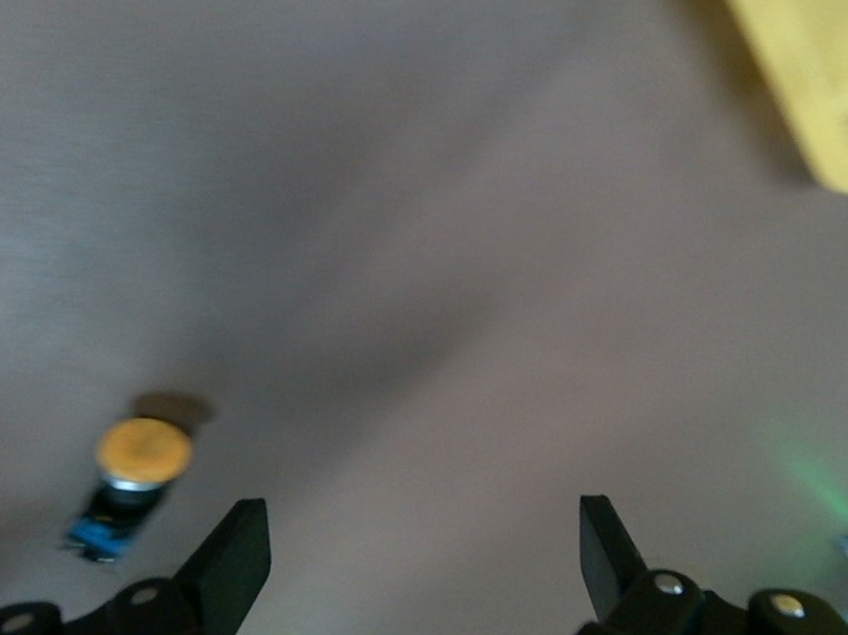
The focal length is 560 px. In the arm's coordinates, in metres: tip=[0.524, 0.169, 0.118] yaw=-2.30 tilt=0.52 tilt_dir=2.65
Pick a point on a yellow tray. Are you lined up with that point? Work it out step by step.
Yellow tray: at (827, 26)
Where the gripper would land: (399, 286)
Gap right in the image ~ 0.182 m
Gap up in the image ~ 0.106 m
Image right, in the arm's axes = (cos(yaw), sin(yaw)) = (cos(-2.30), sin(-2.30)) = (-0.666, -0.746)
Image up, in the arm's axes = (-sin(yaw), cos(yaw)) = (0.746, -0.666)
Move = gap right * image right + gap up * image up = 0.182 * (-0.666, -0.746) + 0.106 * (0.746, -0.666) = (-0.042, -0.206) m
New position = tip + move = (0.524, 0.169) + (-0.042, -0.206) = (0.482, -0.037) m
Distance to move = sqrt((-0.042)**2 + (-0.206)**2) = 0.210 m
Lined up (within 0.02 m)? 0.210 >= 0.02, so no
